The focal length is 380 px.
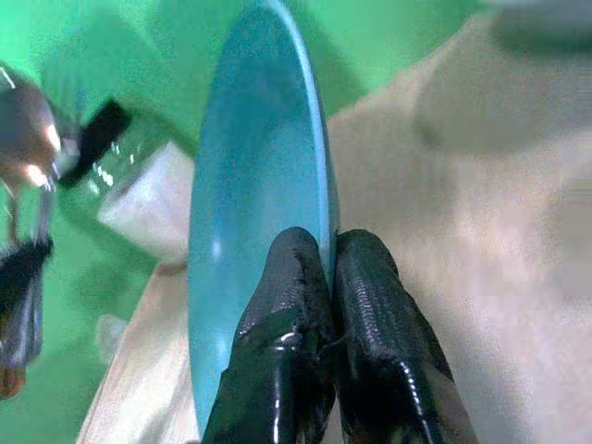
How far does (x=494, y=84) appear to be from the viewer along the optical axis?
0.229 m

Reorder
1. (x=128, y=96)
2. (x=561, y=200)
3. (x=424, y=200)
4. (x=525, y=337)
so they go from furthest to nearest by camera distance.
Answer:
(x=128, y=96), (x=424, y=200), (x=561, y=200), (x=525, y=337)

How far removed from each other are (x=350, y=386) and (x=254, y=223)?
6.14 inches

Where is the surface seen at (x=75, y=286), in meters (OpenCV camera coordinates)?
(-0.226, 0.070, 0.388)

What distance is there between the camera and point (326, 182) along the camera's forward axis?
83mm

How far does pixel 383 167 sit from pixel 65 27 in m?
0.323

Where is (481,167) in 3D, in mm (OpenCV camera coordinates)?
(100, -27, 196)

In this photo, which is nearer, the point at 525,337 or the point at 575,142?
the point at 525,337

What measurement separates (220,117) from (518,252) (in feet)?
0.582

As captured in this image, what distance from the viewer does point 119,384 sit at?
34.6 centimetres

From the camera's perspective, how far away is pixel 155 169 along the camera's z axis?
0.360m

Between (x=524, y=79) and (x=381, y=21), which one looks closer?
(x=524, y=79)

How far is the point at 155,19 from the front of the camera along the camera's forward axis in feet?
1.076

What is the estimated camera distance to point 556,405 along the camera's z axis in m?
0.113

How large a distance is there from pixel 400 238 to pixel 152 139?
278mm

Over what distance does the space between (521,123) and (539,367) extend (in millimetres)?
130

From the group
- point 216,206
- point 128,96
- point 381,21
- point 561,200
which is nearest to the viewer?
point 561,200

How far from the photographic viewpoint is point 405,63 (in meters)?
0.314

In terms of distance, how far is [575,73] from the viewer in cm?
19.1

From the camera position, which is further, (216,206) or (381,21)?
(381,21)

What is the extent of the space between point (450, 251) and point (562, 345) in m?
0.063

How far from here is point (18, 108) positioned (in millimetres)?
229

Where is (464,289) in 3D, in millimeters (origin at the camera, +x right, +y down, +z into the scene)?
(74, 30, 159)
